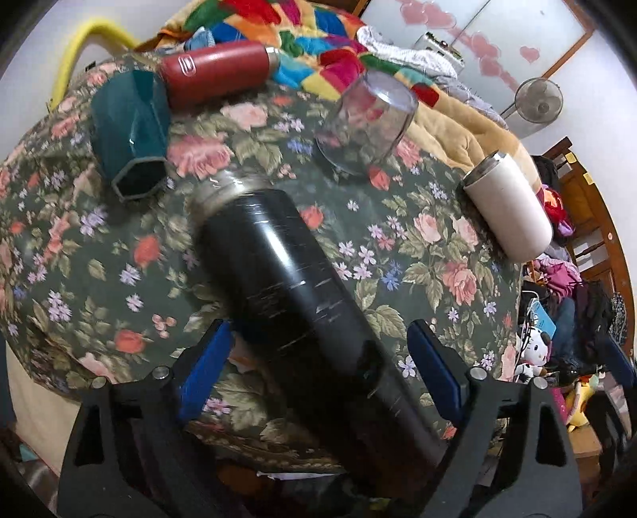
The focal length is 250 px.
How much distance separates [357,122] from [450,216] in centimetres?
15.6

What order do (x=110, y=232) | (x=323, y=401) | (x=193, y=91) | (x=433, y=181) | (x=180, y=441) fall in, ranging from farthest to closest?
(x=433, y=181), (x=193, y=91), (x=110, y=232), (x=323, y=401), (x=180, y=441)

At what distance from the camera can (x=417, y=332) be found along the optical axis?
0.10 m

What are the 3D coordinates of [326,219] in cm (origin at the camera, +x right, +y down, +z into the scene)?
(0.6, -2.9, 19.0)

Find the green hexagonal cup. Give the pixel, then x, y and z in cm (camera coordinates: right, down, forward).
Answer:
(133, 132), at (-11.5, -7.7, 10.4)

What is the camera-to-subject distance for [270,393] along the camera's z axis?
0.14 m

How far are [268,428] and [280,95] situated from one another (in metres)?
0.31

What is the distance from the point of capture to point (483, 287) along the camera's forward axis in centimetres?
23.6

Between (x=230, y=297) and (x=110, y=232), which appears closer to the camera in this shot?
(x=230, y=297)

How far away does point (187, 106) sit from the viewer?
174mm

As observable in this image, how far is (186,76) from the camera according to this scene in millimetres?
143

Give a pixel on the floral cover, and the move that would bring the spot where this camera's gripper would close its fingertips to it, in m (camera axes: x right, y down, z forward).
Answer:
[398,247], offset (0.069, -0.043, 0.076)

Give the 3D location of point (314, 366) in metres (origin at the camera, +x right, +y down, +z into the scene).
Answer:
(-0.002, 0.047, 0.097)

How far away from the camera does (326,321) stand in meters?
0.10

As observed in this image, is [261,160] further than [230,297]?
Yes

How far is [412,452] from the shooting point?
89 millimetres

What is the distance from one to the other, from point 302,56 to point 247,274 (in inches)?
25.78

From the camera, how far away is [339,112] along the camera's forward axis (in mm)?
179

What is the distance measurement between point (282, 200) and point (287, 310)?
0.177 ft

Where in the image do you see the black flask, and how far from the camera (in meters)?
(302, 302), 0.101 meters
